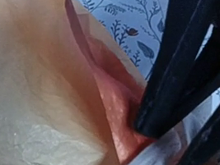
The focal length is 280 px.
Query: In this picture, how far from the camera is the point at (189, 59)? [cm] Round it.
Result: 10 cm
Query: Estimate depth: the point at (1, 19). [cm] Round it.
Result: 16 cm
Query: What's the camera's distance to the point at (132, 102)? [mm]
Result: 125 mm
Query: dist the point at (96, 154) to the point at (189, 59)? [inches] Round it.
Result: 2 in
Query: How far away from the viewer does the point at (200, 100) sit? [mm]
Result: 115 mm
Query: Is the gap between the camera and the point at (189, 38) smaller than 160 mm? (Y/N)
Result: Y
